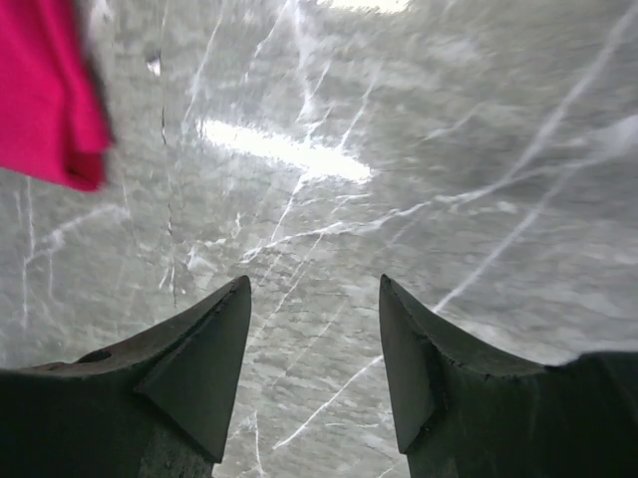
(1) In the actual world, the surface at (491, 49) is how far from the surface at (468, 159)? Round it. Answer in a sentence.
Solution: The surface at (491, 49) and the surface at (468, 159) sit about 5 cm from each other.
(2) in the picture how much farther away the surface at (215, 234) is than the surface at (468, 159)
Round it. Answer in a sentence.
Solution: The surface at (215, 234) is farther from the camera than the surface at (468, 159) by 7 cm.
(3) For the surface at (108, 164) and the surface at (444, 305), whose distance to the camera is larger? Answer in a sentence.
Solution: Comparing the surface at (108, 164) with the surface at (444, 305), the object at greater depth is the surface at (108, 164).
(4) Quick sanity check: the surface at (490, 85) more than 12 cm out from the camera? (yes/no)
Solution: Yes
(5) distance from camera to the surface at (152, 67)? Round it. Answer in a sentence.
Solution: The surface at (152, 67) lies at roughly 22 cm from the camera.
